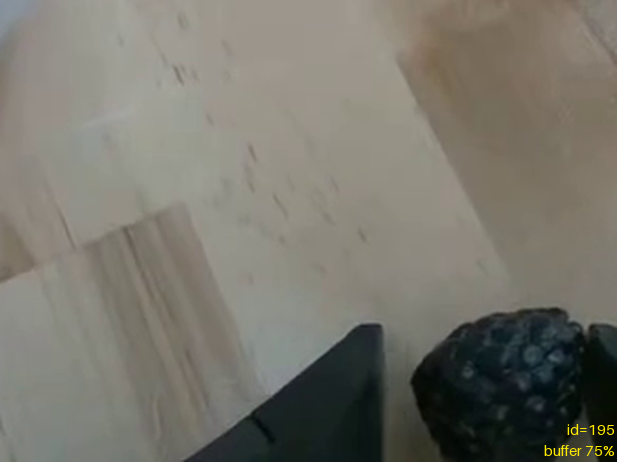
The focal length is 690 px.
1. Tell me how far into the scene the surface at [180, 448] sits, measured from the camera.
114 millimeters
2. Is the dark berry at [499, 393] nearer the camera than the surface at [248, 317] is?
Yes
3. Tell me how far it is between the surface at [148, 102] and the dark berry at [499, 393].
80 millimeters
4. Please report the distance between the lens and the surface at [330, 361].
90 millimeters
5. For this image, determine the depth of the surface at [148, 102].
131 millimeters
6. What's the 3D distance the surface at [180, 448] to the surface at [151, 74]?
66 millimeters
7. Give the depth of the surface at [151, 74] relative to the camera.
132 millimeters
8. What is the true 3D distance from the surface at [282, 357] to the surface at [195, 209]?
30 millimeters
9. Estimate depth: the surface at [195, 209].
124 millimeters
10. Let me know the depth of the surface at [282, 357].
115 millimeters
